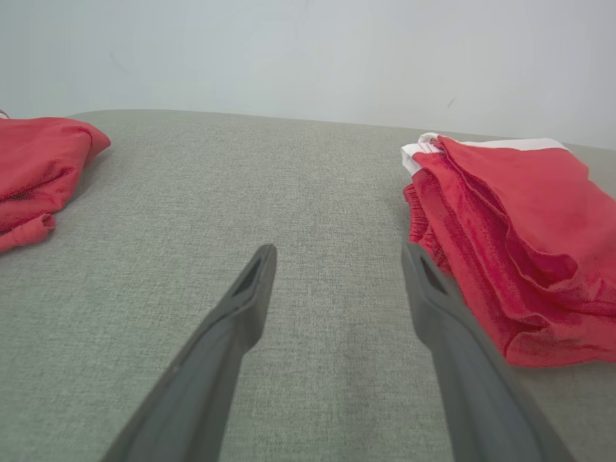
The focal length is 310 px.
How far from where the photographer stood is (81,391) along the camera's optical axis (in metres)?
0.146

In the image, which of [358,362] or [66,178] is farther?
[66,178]

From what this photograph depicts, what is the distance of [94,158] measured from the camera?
30.4 centimetres

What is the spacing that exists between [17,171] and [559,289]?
0.354 metres

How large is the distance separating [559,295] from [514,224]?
0.137 feet

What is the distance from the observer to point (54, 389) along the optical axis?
14.7cm

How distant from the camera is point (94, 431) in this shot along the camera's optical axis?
0.135 m

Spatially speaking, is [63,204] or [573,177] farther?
[63,204]

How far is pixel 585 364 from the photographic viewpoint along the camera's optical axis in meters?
0.155

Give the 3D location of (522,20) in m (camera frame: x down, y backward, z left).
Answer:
(-0.353, -0.486, -0.356)

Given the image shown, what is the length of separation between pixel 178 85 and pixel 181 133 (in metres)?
0.280

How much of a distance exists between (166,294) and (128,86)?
542 millimetres

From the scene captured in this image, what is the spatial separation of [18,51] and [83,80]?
106mm

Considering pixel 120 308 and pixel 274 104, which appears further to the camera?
pixel 274 104

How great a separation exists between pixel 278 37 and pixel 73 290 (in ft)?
1.631

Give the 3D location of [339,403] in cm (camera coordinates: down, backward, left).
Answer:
(8.3, -14.3, -1.5)

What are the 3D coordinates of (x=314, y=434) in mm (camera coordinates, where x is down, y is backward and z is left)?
(92, -135, -3)

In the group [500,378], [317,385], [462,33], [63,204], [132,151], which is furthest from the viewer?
[462,33]

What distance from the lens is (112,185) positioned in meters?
0.266

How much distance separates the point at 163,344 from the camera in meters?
0.163

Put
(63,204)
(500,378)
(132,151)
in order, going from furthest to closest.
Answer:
(132,151) → (63,204) → (500,378)

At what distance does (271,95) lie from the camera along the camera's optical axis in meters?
0.576

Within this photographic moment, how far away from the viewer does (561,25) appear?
0.484 meters
